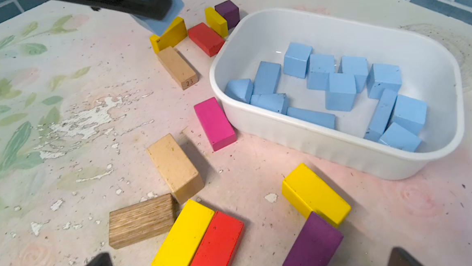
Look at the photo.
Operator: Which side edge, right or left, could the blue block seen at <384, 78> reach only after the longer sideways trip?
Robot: Left
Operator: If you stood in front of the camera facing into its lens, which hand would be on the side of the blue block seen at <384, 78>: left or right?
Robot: Left
